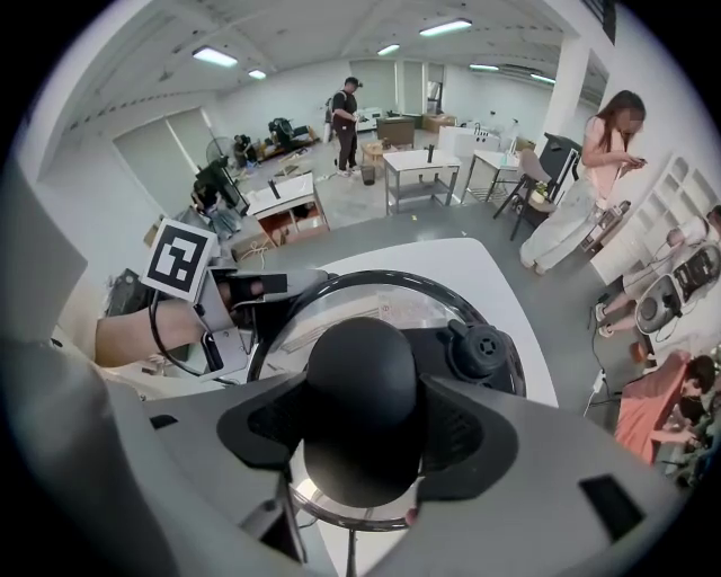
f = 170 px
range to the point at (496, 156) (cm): 146.0
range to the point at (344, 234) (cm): 166.7
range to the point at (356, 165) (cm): 316.2
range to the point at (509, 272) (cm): 125.3
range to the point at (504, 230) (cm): 149.0
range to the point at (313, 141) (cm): 443.0
